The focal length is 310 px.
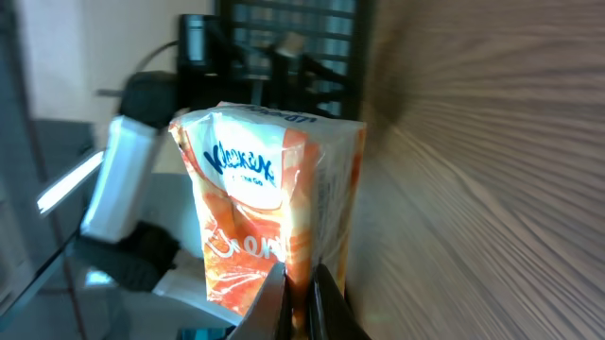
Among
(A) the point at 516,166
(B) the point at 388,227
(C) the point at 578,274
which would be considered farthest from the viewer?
(B) the point at 388,227

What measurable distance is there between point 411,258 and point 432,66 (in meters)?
0.221

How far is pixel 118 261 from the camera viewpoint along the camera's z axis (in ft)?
1.407

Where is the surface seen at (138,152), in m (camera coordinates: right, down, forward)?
(-0.208, -0.021, 0.394)

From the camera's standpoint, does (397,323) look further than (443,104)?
Yes

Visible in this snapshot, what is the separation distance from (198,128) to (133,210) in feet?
1.250

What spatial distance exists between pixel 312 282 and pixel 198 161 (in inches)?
2.39

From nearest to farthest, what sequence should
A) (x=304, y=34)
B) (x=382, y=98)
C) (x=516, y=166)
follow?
(x=516, y=166) → (x=382, y=98) → (x=304, y=34)

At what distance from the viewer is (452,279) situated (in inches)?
11.28

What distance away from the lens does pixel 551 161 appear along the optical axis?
7.79 inches

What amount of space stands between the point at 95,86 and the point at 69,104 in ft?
0.352

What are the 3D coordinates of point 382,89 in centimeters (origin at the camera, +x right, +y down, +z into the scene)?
(12.7, -12.3, 47.3)

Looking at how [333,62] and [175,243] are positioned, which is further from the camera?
[333,62]

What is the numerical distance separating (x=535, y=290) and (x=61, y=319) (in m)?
3.932

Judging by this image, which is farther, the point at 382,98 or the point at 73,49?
the point at 73,49

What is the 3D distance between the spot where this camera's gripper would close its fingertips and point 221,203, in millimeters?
44

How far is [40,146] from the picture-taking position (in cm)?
252.9

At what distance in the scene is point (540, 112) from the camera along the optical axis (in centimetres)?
20.8

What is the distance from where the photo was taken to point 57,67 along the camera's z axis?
0.949 metres

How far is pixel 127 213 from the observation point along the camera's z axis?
0.422 meters

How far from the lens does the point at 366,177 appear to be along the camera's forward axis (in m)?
0.516

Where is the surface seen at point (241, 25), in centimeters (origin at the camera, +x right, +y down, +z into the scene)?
(-9.8, -24.1, 51.5)

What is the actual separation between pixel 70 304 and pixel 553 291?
382.0 centimetres

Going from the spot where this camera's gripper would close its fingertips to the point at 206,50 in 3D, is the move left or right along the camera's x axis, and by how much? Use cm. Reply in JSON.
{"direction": "left", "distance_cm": 11.0}

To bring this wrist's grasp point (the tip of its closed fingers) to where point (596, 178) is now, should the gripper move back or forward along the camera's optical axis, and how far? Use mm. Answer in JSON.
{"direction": "forward", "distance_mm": 77}

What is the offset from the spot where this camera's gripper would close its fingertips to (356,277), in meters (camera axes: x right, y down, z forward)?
(0.098, 0.152, 0.432)

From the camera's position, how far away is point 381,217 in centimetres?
44.7
